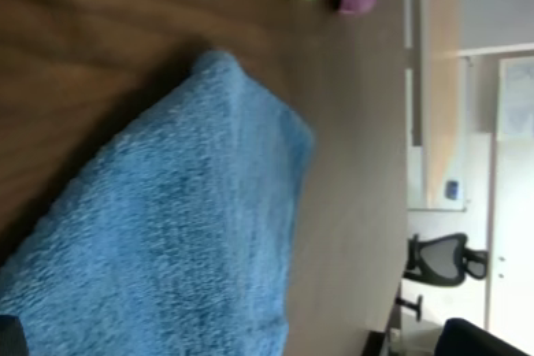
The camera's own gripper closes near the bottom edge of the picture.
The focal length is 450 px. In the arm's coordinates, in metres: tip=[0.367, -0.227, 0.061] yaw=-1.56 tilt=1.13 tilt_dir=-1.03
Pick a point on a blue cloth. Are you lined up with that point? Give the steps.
Blue cloth: at (138, 285)
Going straight down, the gripper lands at: (18, 300)
Error right in the picture ≈ 0.046 m
Error up in the picture ≈ -0.003 m
Picture right, in the arm's axes = (cos(yaw), sin(yaw)) = (cos(-1.56), sin(-1.56)) = (0.011, -1.000)
Picture up, in the arm's axes = (-sin(yaw), cos(yaw)) = (1.000, 0.011)
Move = error right × picture right + error up × picture up = 0.046 × (0.011, -1.000) + (-0.003) × (1.000, 0.011) = (-0.002, -0.046) m
Target = tip + move = (0.367, -0.227) + (-0.002, -0.046) = (0.365, -0.273) m
Distance to move = √((-0.002)² + (-0.046)²) = 0.046 m
Lined up (within 0.02 m)? 0.046 ≥ 0.02, so no
